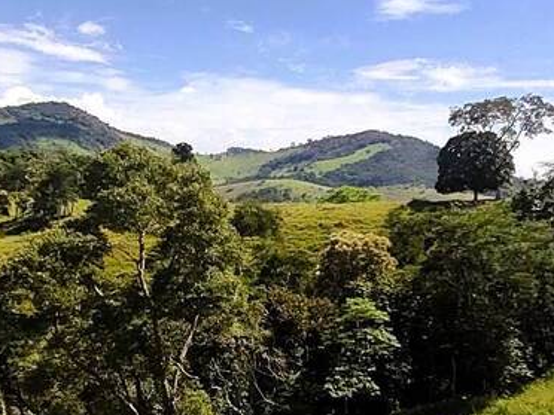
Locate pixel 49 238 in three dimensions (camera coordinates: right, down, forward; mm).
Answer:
(-8007, 1116, 24102)

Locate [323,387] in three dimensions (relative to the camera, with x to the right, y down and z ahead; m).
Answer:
(3.06, 11.76, 44.09)

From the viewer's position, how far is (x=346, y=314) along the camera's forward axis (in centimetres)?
4601

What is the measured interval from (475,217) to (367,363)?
13502mm

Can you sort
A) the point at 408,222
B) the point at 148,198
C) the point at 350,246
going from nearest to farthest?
the point at 148,198, the point at 350,246, the point at 408,222

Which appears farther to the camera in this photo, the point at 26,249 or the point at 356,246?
the point at 356,246

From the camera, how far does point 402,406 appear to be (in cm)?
4571

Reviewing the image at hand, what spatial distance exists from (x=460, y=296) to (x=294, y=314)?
11410 millimetres

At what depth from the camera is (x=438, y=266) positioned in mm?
46947

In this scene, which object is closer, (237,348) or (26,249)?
(26,249)

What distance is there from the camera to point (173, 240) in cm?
2399

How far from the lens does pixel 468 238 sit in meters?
45.8

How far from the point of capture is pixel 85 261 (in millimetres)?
24537

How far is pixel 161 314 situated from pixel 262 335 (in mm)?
21616

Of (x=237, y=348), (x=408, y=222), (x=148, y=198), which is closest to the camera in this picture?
(x=148, y=198)

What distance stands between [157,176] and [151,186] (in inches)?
27.6

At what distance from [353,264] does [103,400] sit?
1273 inches

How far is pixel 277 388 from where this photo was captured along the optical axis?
46.0 meters

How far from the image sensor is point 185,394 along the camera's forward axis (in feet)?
85.7

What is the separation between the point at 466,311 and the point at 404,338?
4774 mm

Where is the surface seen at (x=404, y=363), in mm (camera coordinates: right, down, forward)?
(8633, 10615, 45990)

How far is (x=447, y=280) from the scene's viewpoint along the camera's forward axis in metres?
45.9

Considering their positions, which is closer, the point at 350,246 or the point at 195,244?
the point at 195,244
